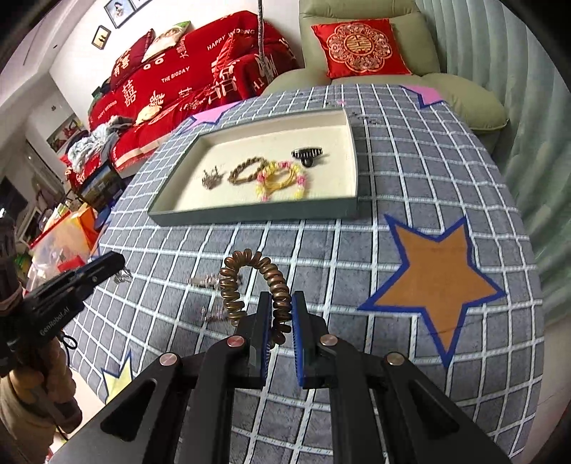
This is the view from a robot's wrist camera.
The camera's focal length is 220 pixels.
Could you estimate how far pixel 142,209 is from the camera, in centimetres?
36.9 centimetres, roughly.
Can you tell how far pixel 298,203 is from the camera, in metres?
Somewhere near 0.217 metres.
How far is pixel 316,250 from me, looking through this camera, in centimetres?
It's roughly 21.8 centimetres from the lens.
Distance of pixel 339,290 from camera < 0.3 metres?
Yes.
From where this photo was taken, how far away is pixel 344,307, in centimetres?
It's 18.0 centimetres away.
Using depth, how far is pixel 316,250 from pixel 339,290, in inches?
approx 1.9 inches
